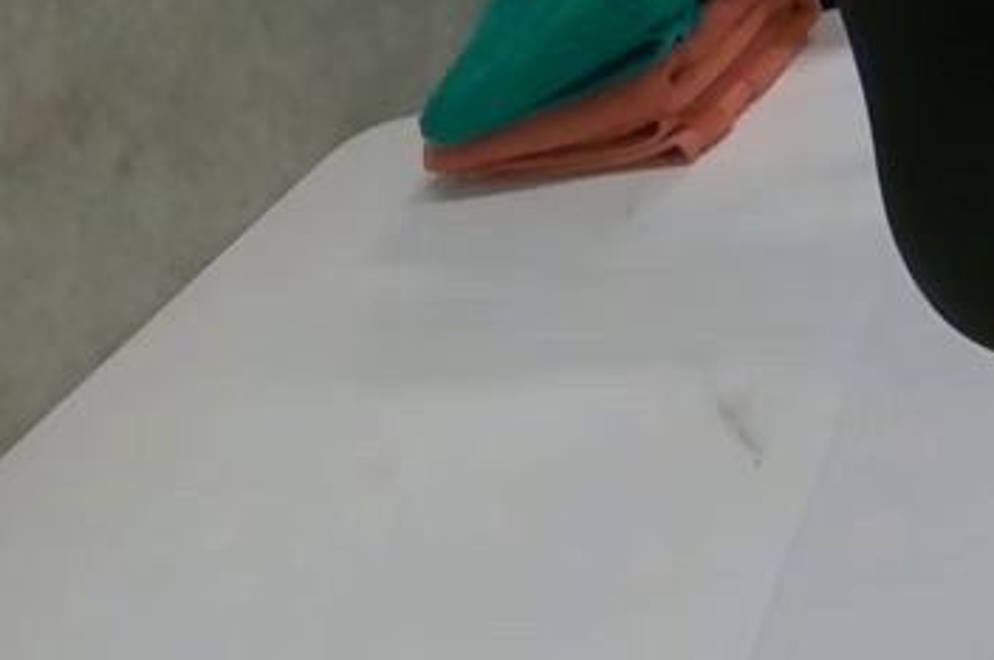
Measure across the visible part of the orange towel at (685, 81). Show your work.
Real size ≈ 22.5 cm
Endpoints: (517, 176), (817, 7)
Size in the image = √((817 - 517)² + (176 - 7)²) = 344 px
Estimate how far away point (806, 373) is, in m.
0.425
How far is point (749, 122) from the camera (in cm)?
64.4
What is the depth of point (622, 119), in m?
0.635
